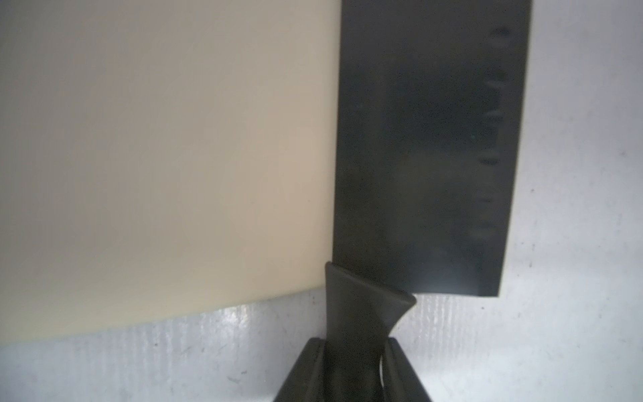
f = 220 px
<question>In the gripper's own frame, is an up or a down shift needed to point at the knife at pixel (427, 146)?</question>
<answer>up</answer>
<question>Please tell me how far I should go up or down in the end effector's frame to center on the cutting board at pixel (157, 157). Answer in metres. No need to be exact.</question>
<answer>up by 0.07 m</answer>
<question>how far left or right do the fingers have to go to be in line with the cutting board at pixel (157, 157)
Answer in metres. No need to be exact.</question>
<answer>left by 0.06 m</answer>
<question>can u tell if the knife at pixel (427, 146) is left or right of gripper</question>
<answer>right</answer>
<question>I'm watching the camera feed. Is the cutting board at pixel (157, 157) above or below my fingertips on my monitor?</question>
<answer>above</answer>
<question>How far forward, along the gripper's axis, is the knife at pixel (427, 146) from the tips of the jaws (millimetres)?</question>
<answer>26 mm</answer>
